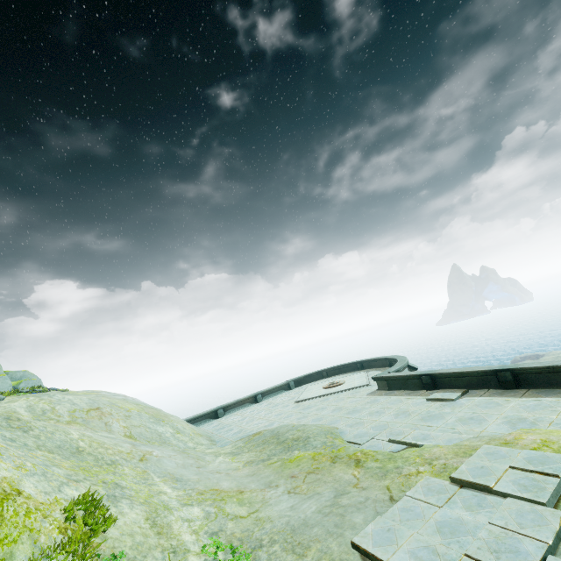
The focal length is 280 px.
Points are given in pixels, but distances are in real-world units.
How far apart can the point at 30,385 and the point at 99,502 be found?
799 inches

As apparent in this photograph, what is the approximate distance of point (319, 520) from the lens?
5.95 meters

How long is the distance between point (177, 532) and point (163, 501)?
3.62ft

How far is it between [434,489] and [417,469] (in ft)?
3.82

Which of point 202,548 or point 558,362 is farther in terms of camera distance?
point 558,362

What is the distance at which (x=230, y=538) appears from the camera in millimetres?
5953

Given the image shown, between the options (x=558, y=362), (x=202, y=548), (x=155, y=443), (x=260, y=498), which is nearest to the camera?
(x=202, y=548)

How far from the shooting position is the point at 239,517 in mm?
6637

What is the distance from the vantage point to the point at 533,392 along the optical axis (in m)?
10.8

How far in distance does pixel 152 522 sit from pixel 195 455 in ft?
16.7

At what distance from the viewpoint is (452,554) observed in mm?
4129

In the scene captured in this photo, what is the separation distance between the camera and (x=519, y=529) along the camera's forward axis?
4230mm

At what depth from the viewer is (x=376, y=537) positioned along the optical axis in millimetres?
4852

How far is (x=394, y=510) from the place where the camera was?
17.9ft

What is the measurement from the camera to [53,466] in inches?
249

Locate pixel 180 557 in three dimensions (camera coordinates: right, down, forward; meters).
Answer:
(-1.94, 5.34, 5.41)

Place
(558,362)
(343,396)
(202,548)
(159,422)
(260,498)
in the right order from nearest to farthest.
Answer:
(202,548) < (260,498) < (558,362) < (159,422) < (343,396)

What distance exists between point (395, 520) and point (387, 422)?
24.3ft

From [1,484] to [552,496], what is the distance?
956 centimetres

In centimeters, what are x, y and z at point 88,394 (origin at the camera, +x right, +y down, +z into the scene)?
(-1178, 703, 1725)

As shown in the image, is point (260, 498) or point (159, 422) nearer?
point (260, 498)

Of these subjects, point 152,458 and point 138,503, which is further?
point 152,458

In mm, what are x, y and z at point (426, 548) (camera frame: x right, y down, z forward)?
(2268, 4162, 4359)
